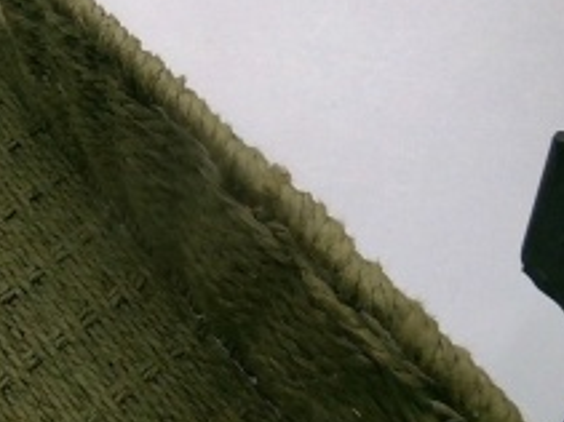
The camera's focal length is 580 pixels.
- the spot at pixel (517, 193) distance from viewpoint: 25.7 centimeters
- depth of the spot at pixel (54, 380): 18.5 centimeters
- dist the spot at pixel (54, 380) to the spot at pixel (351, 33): 20.5 centimeters
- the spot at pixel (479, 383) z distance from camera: 8.6 centimeters
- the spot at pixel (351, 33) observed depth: 28.6 centimeters
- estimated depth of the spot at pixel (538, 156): 27.0 centimeters
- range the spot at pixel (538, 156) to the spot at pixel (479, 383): 20.8 centimeters
